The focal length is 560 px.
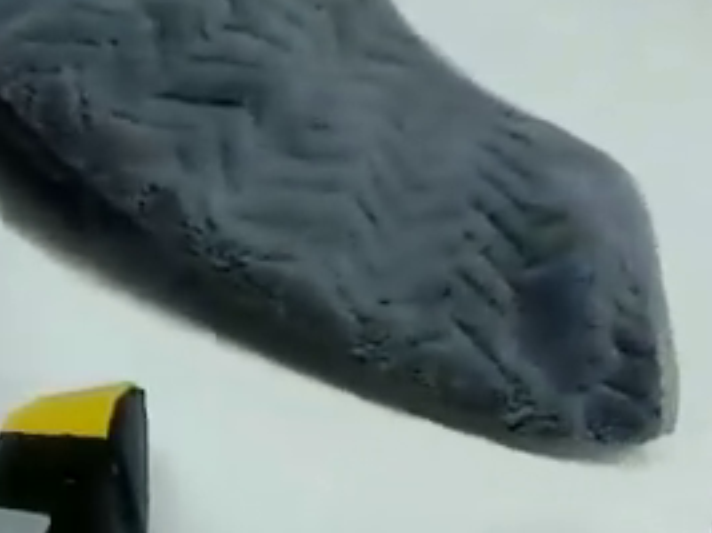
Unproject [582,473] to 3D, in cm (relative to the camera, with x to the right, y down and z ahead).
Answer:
(6.6, 6.6, 15.6)

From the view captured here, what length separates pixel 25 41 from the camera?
0.538 feet

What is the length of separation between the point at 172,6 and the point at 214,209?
0.073m

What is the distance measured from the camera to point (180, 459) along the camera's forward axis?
13.9cm

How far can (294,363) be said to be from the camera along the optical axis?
0.546 ft

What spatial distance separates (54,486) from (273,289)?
0.091m

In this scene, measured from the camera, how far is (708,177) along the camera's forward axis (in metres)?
0.288

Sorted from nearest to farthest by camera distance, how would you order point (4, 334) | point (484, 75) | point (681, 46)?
point (4, 334) → point (484, 75) → point (681, 46)

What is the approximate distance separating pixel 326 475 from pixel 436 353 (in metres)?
0.046

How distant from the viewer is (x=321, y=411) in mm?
157

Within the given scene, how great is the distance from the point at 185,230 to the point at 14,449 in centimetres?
8.9

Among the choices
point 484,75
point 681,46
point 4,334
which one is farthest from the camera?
point 681,46

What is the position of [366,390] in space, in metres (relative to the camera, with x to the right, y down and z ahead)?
(0.003, 0.037, 0.165)

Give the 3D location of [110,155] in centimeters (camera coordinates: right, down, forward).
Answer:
(-7.5, -3.0, 15.8)

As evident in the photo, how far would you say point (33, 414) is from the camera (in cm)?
9.5

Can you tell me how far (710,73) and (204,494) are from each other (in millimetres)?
510

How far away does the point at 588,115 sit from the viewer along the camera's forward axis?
306 millimetres

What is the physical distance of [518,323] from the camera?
0.161 metres

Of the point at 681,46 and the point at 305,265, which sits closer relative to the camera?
the point at 305,265

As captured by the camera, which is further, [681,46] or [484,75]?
[681,46]

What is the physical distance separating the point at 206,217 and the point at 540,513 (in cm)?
12.7

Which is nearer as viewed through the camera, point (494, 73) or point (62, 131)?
point (62, 131)

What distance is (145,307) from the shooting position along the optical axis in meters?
0.167
